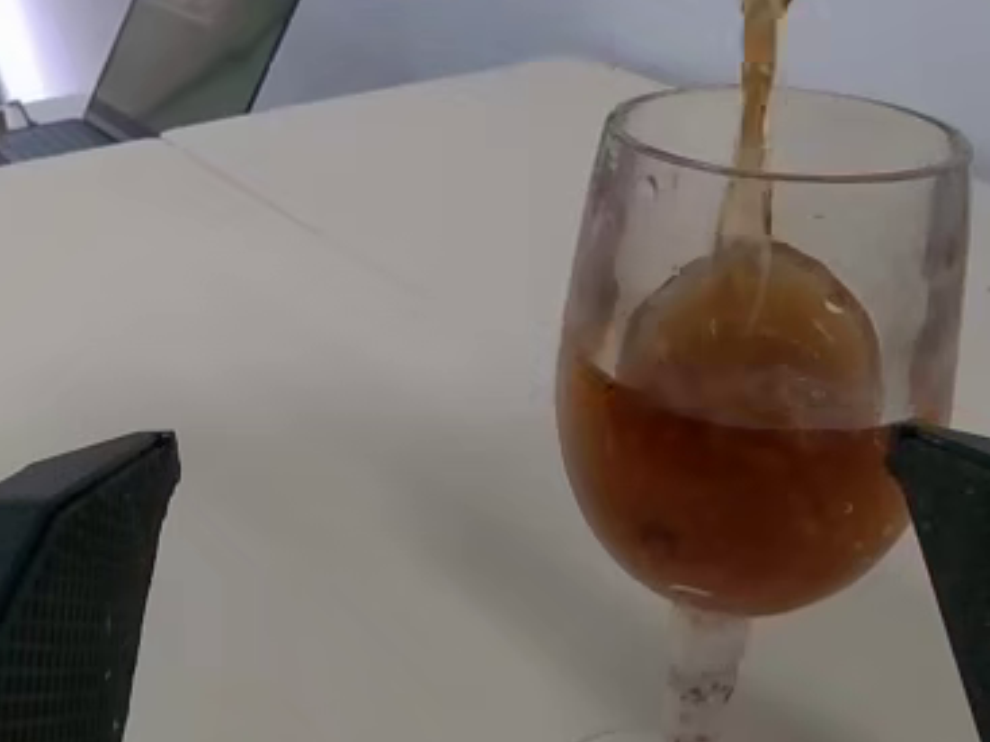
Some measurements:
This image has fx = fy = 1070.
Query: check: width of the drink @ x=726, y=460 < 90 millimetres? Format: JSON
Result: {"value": true}
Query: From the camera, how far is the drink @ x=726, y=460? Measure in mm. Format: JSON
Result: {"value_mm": 174}
